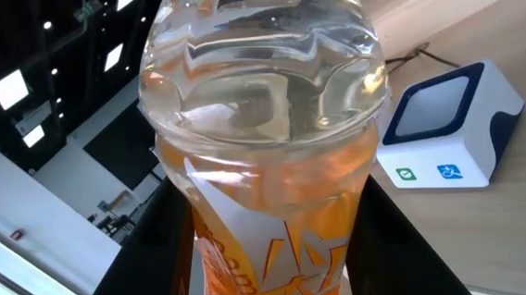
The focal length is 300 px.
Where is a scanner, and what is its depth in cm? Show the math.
Position in the image: (447, 125)
Edge pixels: (399, 103), (504, 152)
Span in the image = √((504 − 399)² + (152 − 103)²) = 116 px
Physical span ≈ 11.6 cm
Depth = focal length × physical span / span in the image = 300 × 11.6 / 116 = 30.0 cm
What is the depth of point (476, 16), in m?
0.513
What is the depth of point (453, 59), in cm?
47.5
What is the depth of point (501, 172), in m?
0.272
